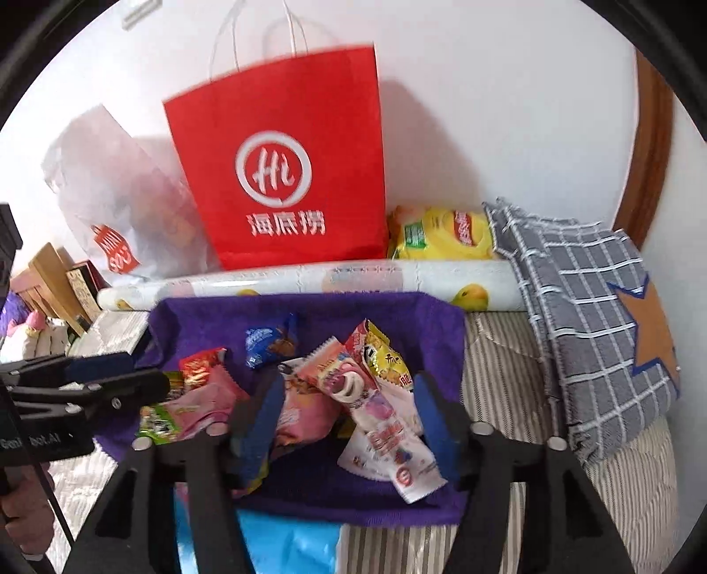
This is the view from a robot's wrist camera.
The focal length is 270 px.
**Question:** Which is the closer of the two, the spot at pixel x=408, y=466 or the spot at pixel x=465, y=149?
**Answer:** spot at pixel x=408, y=466

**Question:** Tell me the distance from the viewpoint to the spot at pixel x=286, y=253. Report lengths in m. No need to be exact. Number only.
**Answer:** 0.32

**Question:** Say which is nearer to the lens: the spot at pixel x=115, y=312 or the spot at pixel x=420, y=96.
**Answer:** spot at pixel x=420, y=96

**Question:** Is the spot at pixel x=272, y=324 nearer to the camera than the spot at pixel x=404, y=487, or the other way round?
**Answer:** spot at pixel x=404, y=487

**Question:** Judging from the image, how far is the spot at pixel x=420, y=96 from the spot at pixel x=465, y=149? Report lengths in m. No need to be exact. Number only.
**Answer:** 0.09

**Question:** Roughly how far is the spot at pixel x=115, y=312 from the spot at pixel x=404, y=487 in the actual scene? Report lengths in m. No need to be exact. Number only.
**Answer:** 0.50

